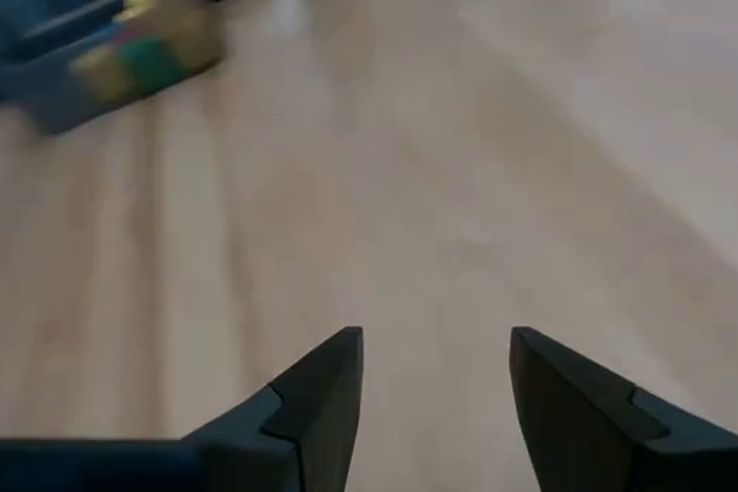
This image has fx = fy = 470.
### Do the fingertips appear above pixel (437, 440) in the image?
yep

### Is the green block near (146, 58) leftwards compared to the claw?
yep

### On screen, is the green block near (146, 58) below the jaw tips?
nope

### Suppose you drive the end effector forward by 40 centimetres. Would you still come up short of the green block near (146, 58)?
nope

